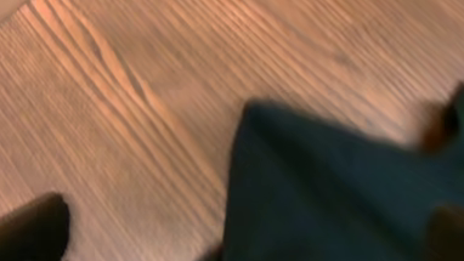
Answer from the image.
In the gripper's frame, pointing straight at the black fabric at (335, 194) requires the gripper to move down.
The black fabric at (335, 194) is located 17.1 centimetres from the end effector's fingertips.
